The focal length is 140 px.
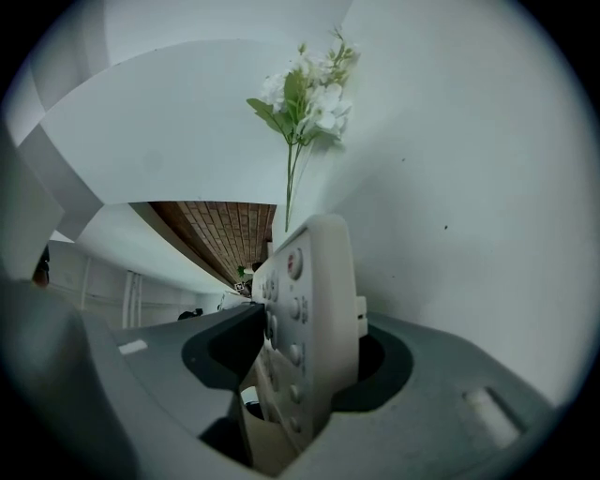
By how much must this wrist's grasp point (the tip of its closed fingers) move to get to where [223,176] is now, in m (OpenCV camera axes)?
(-0.193, -0.212, 0.219)

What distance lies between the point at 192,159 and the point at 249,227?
0.717 meters

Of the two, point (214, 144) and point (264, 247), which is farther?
point (264, 247)

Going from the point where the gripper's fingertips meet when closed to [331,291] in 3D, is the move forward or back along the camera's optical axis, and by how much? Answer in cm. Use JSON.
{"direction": "back", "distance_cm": 6.3}

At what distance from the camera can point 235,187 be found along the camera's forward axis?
36.5 cm

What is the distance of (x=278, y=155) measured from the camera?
0.956 ft

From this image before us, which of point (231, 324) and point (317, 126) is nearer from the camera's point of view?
point (231, 324)

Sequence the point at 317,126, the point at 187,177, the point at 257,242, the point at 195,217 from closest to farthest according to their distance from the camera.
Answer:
the point at 317,126 → the point at 187,177 → the point at 195,217 → the point at 257,242

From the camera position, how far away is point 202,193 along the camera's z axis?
0.364m

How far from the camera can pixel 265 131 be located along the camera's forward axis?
236mm

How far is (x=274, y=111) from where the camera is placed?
124 mm

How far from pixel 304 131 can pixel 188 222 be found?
971 millimetres

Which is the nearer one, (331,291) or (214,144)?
(331,291)

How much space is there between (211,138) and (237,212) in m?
0.586

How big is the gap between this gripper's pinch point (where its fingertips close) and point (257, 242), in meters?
1.179

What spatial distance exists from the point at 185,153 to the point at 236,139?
0.426ft

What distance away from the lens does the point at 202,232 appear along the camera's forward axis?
0.907 metres

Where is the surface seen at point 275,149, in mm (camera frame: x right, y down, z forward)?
(-55, -192, 276)

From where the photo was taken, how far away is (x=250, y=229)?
0.990 meters

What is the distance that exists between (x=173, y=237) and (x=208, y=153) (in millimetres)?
878

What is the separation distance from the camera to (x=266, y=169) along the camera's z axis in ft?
1.067

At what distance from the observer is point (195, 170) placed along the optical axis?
11.25 inches

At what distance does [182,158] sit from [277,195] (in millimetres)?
276

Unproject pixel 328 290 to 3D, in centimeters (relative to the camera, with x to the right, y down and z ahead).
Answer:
(0.9, 1.7, 4.4)

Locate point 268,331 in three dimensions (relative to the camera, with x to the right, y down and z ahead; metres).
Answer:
(-0.022, 0.064, 0.086)

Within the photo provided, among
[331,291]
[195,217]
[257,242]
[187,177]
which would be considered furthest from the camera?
[257,242]
